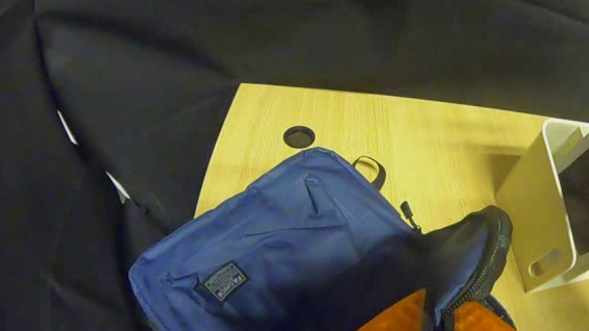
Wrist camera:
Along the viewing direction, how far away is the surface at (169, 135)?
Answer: 712 millimeters.
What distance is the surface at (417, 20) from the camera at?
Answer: Approximately 469 millimeters.
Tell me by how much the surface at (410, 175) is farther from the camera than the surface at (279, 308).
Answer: Just about 224 millimeters.
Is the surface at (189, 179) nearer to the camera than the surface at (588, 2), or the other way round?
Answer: Going with the surface at (588, 2).
